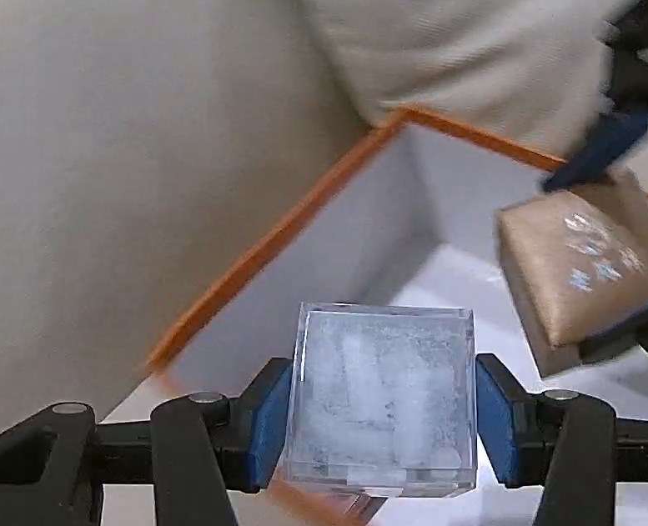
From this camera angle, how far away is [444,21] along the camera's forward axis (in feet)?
1.22

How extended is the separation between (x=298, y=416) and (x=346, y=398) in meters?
0.01

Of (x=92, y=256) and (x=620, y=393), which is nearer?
(x=620, y=393)

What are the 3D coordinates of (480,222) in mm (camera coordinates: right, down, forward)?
(92, -23, 359)

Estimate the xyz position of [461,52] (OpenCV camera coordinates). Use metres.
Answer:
(0.087, -0.135, 0.379)

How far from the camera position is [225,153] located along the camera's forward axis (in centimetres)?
40.7

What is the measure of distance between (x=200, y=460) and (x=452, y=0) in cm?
35.7

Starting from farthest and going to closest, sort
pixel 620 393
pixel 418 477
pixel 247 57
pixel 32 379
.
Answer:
pixel 247 57
pixel 32 379
pixel 620 393
pixel 418 477

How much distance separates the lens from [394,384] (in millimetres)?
129

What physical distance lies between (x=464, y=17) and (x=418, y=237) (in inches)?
5.72

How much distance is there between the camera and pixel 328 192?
31.0 centimetres

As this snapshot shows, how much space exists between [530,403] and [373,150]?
0.24 m

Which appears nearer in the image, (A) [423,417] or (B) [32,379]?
(A) [423,417]

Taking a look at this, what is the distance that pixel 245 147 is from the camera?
16.34 inches

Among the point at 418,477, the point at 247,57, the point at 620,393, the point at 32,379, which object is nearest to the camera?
the point at 418,477

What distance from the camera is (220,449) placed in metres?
0.10

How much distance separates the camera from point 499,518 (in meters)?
0.29

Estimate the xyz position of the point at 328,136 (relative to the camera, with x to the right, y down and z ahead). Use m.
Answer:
(0.002, -0.093, 0.454)

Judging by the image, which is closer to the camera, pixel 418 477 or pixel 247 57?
pixel 418 477

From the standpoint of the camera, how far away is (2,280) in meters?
0.33

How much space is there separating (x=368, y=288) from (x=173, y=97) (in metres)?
0.17

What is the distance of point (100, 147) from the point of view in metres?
0.36

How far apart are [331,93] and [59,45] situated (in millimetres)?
200
